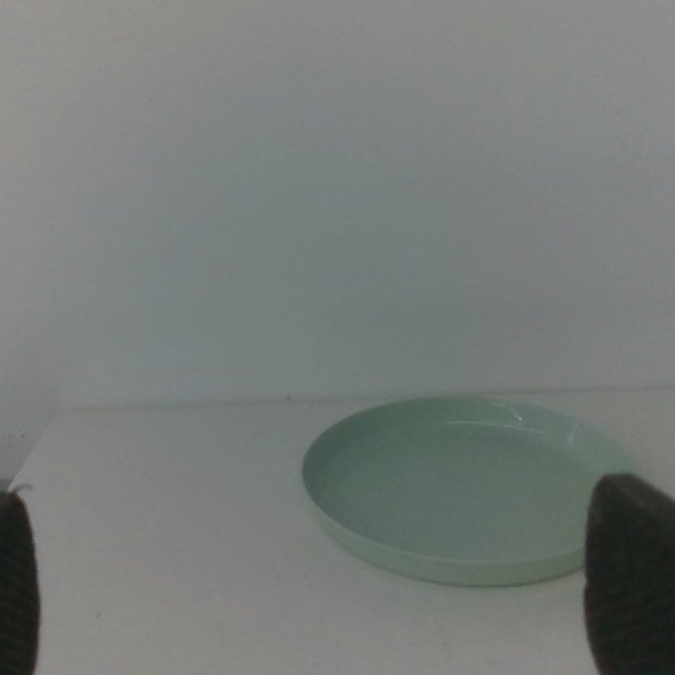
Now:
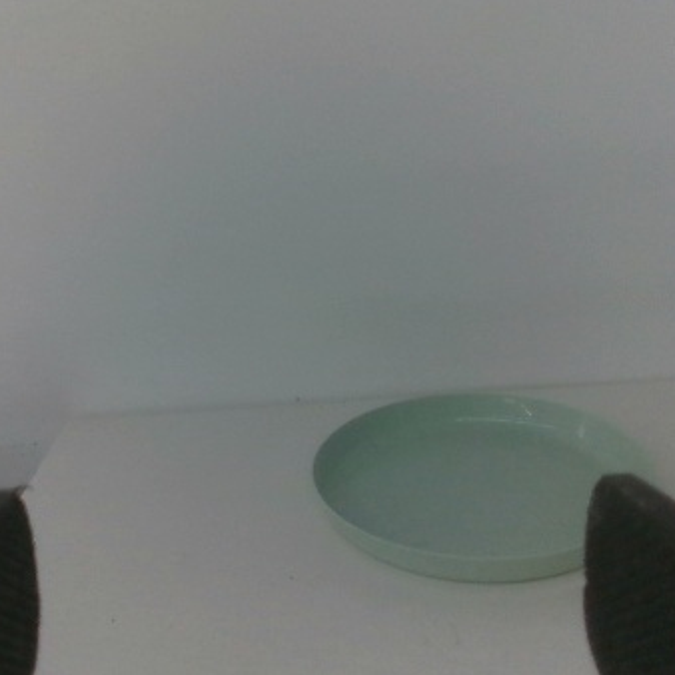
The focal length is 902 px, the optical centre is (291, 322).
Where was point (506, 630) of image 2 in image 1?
[493, 634]
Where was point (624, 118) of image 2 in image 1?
[621, 126]
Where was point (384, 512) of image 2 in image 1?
[373, 513]
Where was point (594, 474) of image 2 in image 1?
[585, 479]
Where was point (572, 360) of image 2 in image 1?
[563, 366]
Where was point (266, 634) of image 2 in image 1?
[252, 632]
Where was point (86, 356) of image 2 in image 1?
[77, 349]
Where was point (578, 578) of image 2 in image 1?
[574, 579]
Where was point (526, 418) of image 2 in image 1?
[516, 422]
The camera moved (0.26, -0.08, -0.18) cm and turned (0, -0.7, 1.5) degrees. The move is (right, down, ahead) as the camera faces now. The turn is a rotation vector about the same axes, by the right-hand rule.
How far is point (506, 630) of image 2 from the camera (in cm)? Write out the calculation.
Match in image 1: (493, 634)
Lens distortion: small
Corrected for the turn = (493, 634) rotated by (0, 0.7, -1.5) degrees = (513, 629)
Shift in x = 513 − 506 = 7 px, too small to triangulate
Depth by eye ≈ 40.6 cm
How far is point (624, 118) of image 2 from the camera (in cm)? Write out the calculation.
Match in image 1: (621, 126)
Lens distortion: small
Corrected for the turn = (621, 126) rotated by (0, 0.7, -1.5) degrees = (628, 116)
Shift in x = 628 − 624 = 4 px, too small to triangulate
Depth by eye ≈ 58.5 cm
